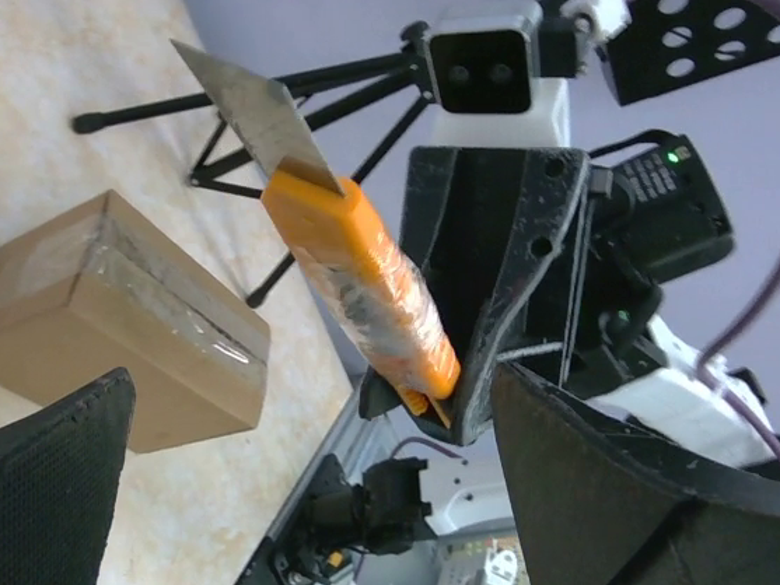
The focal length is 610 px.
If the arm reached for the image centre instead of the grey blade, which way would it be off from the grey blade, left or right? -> Right
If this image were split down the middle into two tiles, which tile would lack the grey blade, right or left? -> Right
